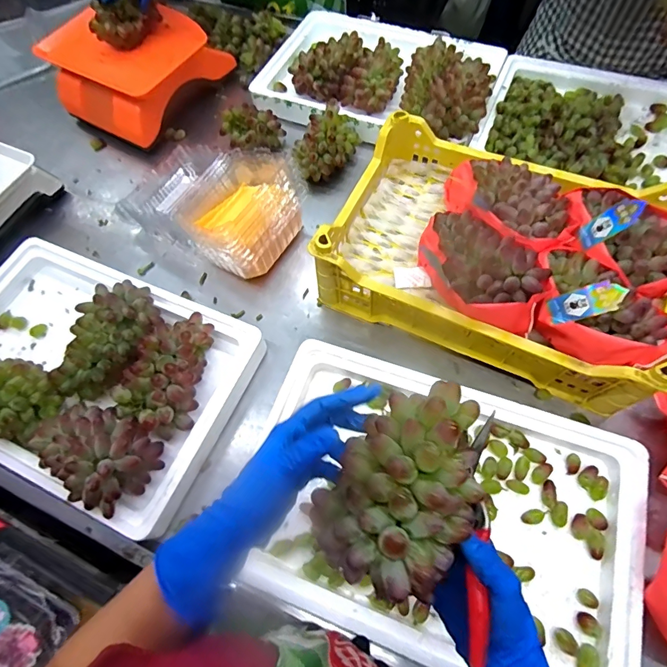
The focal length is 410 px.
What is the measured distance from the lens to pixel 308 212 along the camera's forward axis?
2.508 feet

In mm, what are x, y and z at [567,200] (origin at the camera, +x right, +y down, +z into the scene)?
(320, -182, 557)

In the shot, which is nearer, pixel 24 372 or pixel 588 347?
pixel 588 347

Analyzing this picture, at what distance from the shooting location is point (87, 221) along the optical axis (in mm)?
748

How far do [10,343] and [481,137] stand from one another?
0.852 m

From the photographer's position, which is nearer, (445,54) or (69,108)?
(445,54)

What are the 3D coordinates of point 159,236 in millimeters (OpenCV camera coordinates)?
(-306, -170, 715)

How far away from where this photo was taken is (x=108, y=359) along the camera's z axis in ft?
1.775

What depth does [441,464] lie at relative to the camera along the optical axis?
0.867 feet

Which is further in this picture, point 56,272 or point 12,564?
point 56,272

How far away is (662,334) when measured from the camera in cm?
47.3

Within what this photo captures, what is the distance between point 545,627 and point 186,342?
523 mm

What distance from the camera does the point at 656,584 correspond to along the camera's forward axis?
40.2cm

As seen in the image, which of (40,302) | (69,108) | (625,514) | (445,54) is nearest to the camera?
(625,514)

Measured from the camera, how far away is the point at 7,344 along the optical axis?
0.632 metres

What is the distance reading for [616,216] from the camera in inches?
19.79

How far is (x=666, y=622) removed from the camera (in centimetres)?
39.1

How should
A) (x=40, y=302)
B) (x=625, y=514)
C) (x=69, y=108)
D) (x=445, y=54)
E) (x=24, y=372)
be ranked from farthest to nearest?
(x=69, y=108)
(x=445, y=54)
(x=40, y=302)
(x=24, y=372)
(x=625, y=514)

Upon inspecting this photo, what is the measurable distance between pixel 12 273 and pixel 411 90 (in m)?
0.750

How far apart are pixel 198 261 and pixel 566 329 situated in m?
0.563

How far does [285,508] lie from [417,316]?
1.139ft

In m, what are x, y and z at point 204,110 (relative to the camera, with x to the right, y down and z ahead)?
(-0.267, -0.462, 0.844)

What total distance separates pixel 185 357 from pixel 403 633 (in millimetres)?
401
